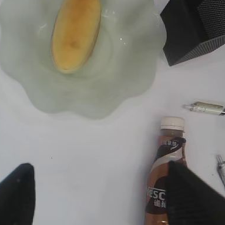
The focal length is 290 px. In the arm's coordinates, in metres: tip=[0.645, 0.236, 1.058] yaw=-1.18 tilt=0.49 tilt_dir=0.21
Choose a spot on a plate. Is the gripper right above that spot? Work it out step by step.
Plate: pixel (25, 53)
Where the gripper would land: (78, 152)
Offset right in the image ≈ -0.075 m
Offset up in the image ≈ 0.135 m
Image right, in the arm's axes = (cos(yaw), sin(yaw)) = (cos(-1.18), sin(-1.18)) = (0.381, -0.925)
Image up, in the arm's axes = (-sin(yaw), cos(yaw)) = (0.925, 0.381)
Move = offset right × image right + offset up × image up = -0.075 × (0.381, -0.925) + 0.135 × (0.925, 0.381) = (0.096, 0.121) m
New position = tip + move = (0.645, 0.236) + (0.096, 0.121) = (0.741, 0.357) m
Length of the move = √(0.096² + 0.121²) = 0.154 m
Lined up (within 0.02 m)? 0.154 ≥ 0.02, so no
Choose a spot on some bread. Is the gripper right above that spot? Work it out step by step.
Bread: pixel (76, 27)
Where the gripper would land: (78, 152)
Offset right in the image ≈ -0.008 m
Offset up in the image ≈ 0.157 m
Image right, in the arm's axes = (cos(yaw), sin(yaw)) = (cos(-1.18), sin(-1.18)) = (0.381, -0.925)
Image up, in the arm's axes = (-sin(yaw), cos(yaw)) = (0.925, 0.381)
Move = offset right × image right + offset up × image up = -0.008 × (0.381, -0.925) + 0.157 × (0.925, 0.381) = (0.142, 0.067) m
New position = tip + move = (0.645, 0.236) + (0.142, 0.067) = (0.787, 0.303) m
Length of the move = √(0.142² + 0.067²) = 0.157 m
Lined up (within 0.02 m)? 0.157 ≥ 0.02, so no
